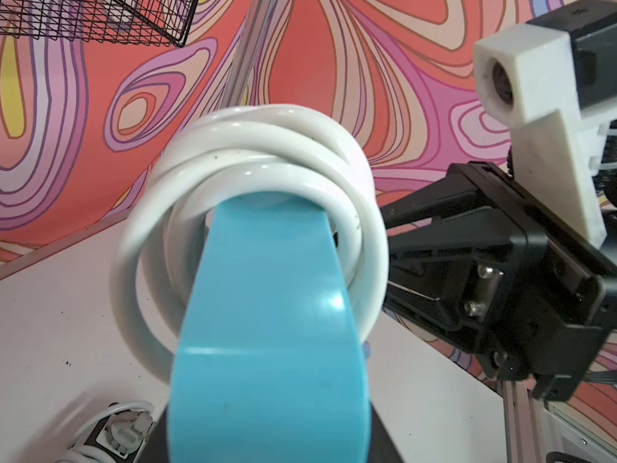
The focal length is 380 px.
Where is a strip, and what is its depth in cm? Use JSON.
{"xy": [269, 370], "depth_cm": 5.9}
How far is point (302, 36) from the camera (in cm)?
75.6
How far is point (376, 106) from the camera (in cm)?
71.4
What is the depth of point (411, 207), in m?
0.195
